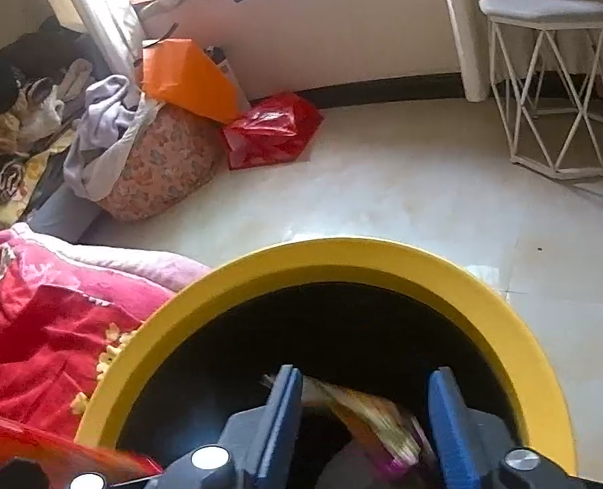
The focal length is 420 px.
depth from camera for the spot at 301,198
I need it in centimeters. 126.4 centimeters
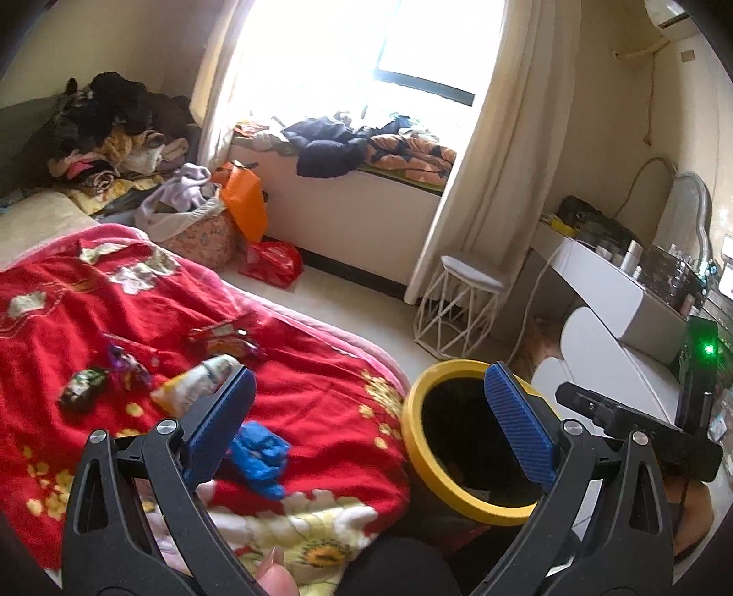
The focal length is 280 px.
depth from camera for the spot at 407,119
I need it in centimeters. 136.4 centimeters
